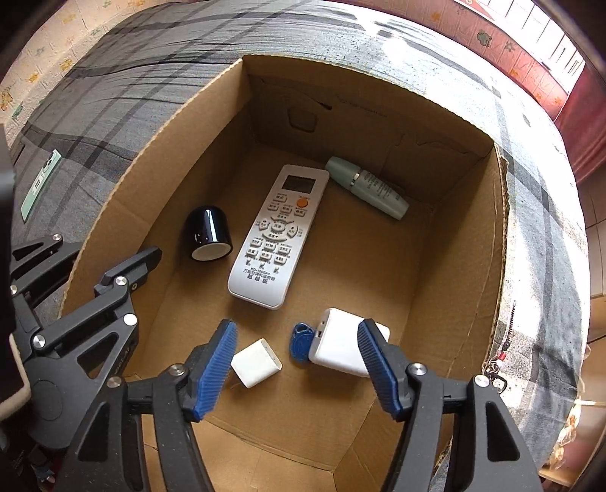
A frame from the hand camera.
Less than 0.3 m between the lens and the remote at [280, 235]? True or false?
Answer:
True
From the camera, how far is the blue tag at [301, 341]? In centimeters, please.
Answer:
About 17.6 cm
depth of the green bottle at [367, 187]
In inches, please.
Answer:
About 7.7 in
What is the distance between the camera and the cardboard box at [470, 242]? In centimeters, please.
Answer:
About 12.6 cm
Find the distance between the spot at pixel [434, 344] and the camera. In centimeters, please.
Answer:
About 12.7 cm
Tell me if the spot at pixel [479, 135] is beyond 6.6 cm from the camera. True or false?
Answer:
True
